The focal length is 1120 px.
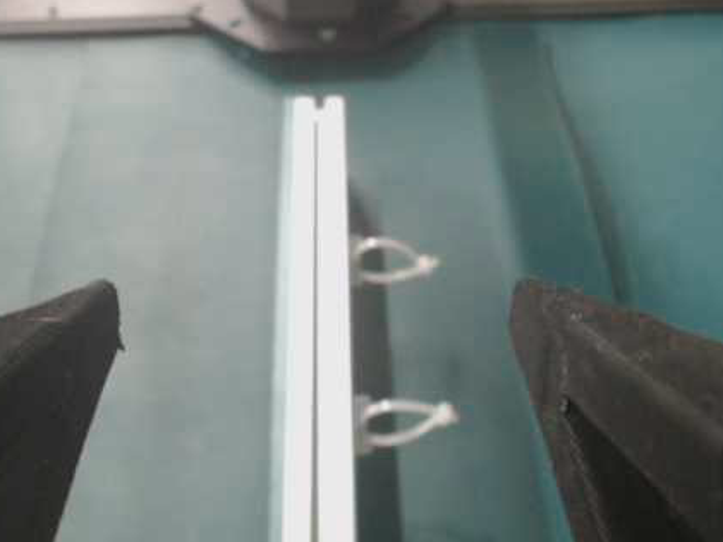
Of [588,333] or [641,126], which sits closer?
[588,333]

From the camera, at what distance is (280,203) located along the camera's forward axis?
67.1 centimetres

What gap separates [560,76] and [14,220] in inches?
14.88

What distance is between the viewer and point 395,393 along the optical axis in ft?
1.85

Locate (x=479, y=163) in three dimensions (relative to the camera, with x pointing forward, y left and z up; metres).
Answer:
(0.703, -0.074, 0.067)

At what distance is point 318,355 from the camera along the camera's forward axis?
51.6 centimetres

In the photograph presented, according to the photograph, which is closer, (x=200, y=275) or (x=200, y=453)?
(x=200, y=453)

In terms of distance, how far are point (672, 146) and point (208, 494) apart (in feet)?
1.25

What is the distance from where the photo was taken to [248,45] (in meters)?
0.78

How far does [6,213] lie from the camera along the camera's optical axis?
668 mm

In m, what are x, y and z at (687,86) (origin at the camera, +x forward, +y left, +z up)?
(0.766, -0.220, 0.125)

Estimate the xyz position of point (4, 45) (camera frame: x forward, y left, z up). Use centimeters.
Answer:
(80.6, 26.2, 16.6)

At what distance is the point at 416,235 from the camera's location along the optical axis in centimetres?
65.3

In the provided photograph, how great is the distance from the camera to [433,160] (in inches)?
27.78

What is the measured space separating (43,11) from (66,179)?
0.21 metres

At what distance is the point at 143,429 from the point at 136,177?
0.664 ft

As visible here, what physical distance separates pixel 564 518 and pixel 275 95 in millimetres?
370

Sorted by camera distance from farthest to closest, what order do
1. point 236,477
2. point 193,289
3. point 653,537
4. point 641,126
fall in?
point 641,126
point 193,289
point 236,477
point 653,537

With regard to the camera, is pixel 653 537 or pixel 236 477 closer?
pixel 653 537

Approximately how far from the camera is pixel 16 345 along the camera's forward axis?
0.397 feet

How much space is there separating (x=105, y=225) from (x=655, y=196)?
33.1cm

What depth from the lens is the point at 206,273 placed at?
24.80 inches

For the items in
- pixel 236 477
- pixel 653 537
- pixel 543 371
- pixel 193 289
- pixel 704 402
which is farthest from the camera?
pixel 193 289
